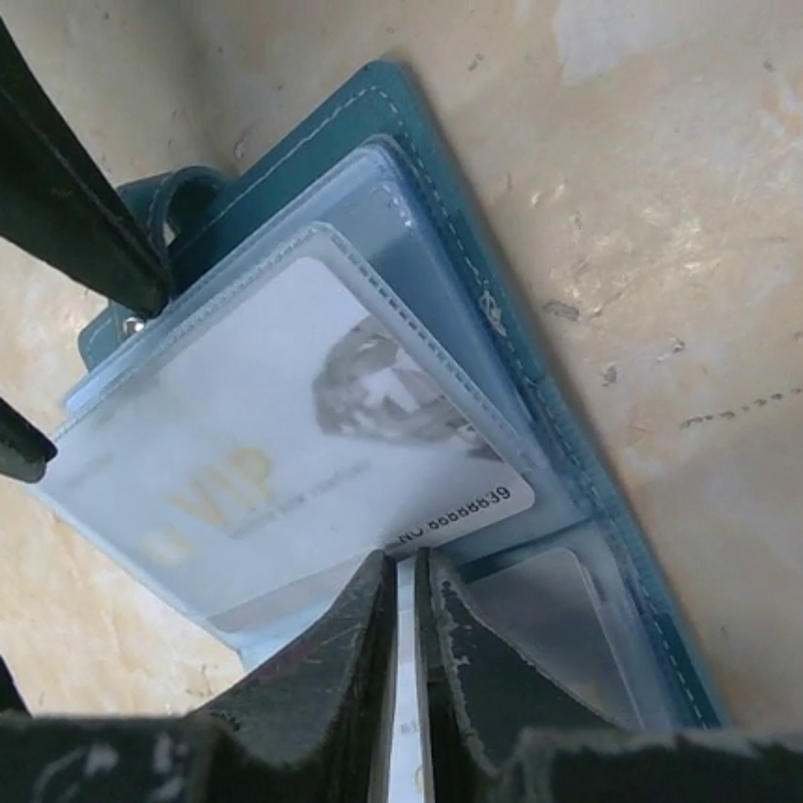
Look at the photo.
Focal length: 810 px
Input: What is the lateral distance, with direction, from the gripper tips to the pale credit card?
Output: 21 mm left
Input: How far must I push the gripper forward so the fingertips line up with the pale credit card?
Output: about 7 mm
